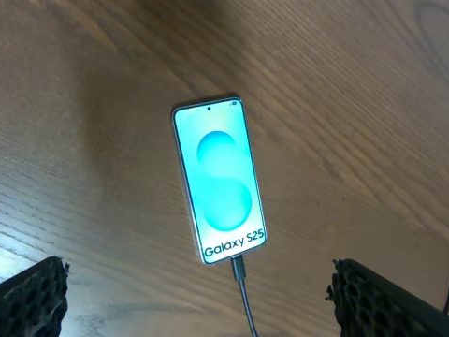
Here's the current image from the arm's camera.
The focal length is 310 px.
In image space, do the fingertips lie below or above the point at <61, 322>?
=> Above
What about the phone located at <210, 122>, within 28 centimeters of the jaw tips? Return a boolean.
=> True
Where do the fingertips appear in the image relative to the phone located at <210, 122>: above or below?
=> Below
